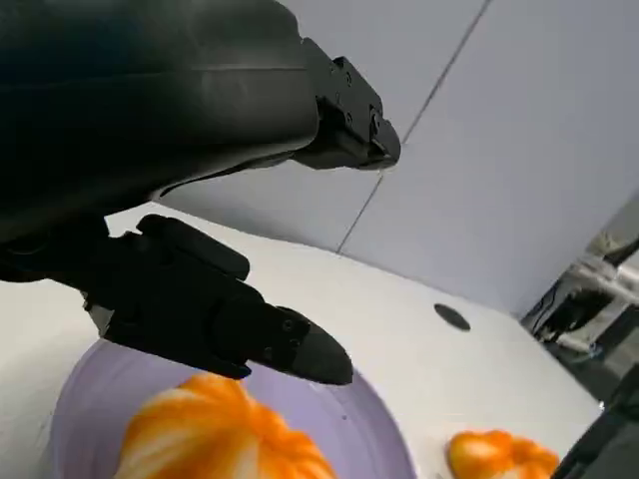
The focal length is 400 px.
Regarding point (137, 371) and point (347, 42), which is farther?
point (347, 42)

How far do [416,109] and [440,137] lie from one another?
4.3cm

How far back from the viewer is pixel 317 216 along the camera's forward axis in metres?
0.455

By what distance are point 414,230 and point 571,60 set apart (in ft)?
0.798

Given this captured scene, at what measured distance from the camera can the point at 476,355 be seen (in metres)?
0.411

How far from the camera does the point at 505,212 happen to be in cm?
48.7

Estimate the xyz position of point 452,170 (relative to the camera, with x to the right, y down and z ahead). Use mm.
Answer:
(148, -82, 454)

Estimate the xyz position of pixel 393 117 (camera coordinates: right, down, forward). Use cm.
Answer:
(7.4, -13.3, 42.0)

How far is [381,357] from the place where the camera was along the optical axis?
0.332 m

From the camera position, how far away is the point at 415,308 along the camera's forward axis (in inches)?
17.46

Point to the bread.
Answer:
(215, 434)

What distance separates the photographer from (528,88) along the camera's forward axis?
1.372 feet

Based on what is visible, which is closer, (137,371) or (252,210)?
(137,371)

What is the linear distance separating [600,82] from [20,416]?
1.839 feet

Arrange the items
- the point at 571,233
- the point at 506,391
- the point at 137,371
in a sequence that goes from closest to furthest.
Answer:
the point at 137,371, the point at 506,391, the point at 571,233

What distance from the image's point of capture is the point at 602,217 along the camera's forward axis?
0.516 meters

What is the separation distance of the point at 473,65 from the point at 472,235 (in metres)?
0.200

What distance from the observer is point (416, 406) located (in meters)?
0.294
